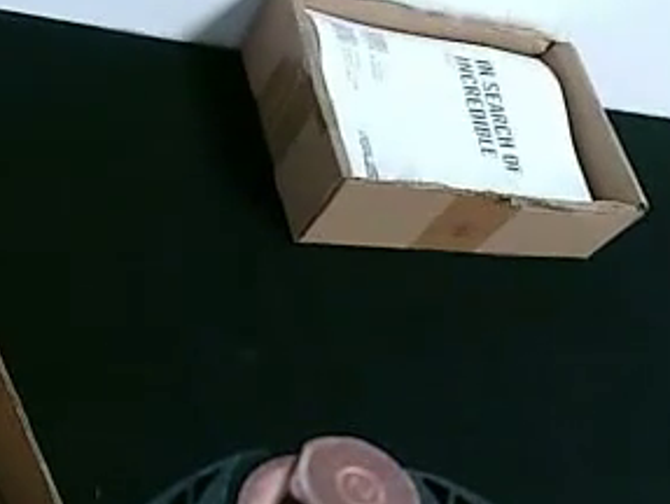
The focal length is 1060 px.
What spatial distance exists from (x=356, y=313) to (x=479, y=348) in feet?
0.24

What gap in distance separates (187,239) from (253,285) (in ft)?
0.12

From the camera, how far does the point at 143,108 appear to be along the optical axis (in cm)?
53.9

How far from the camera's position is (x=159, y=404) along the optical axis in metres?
0.45

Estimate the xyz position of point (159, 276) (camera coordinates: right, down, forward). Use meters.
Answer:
(-0.078, 0.011, 0.481)

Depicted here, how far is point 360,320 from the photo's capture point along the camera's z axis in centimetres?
52.5

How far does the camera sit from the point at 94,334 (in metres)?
0.45

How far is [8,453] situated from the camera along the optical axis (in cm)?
38.8

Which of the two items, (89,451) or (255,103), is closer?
(89,451)

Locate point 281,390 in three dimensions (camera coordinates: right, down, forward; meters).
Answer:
(-0.024, 0.062, 0.477)

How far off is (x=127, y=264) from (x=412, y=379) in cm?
14.6

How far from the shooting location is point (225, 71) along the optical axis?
0.59m

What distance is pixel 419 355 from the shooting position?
0.53m

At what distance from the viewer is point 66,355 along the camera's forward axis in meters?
0.44

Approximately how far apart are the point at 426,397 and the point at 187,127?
0.18 m

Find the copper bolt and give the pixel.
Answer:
[358,498]
